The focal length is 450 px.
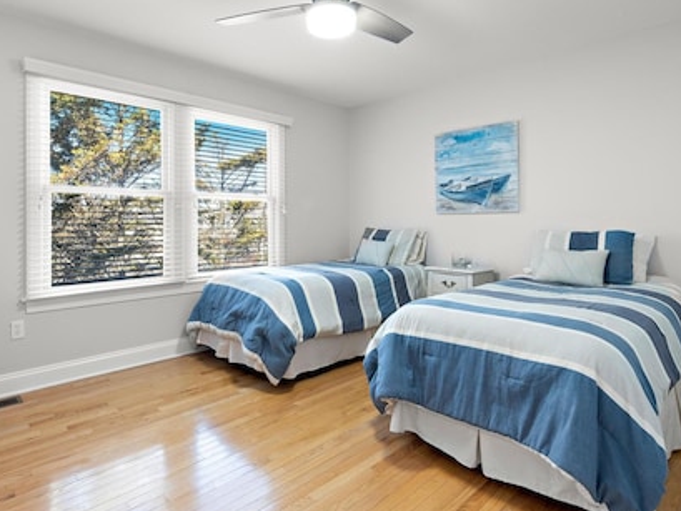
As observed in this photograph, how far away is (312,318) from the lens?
313 centimetres

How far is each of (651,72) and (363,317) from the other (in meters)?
2.63

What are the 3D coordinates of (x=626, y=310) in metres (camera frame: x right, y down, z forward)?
(1.33, 0.25, 2.25)

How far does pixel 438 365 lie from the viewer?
2132mm

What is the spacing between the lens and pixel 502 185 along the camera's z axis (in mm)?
3924

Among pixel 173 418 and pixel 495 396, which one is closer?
pixel 495 396

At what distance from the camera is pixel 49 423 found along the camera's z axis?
2453 mm

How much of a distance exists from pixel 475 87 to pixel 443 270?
1.67 metres

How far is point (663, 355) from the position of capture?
209 centimetres

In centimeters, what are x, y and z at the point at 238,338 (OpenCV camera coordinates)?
(-74, 58, 324)

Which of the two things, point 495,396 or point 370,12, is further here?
point 370,12

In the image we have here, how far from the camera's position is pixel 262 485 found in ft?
6.47

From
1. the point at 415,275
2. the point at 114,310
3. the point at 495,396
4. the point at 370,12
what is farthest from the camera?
the point at 415,275

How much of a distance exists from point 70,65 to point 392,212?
313 cm

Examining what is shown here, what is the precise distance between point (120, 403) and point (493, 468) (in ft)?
6.89

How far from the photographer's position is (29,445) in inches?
87.6

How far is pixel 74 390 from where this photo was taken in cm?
291

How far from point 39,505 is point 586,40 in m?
4.24

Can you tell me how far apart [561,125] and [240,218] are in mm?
2767

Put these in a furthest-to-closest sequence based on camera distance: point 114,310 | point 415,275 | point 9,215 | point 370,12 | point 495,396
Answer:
point 415,275 → point 114,310 → point 9,215 → point 370,12 → point 495,396

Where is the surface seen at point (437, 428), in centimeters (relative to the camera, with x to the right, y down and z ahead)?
(44, 81, 224)

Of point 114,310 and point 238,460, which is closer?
point 238,460

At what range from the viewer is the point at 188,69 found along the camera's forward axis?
3.56 meters
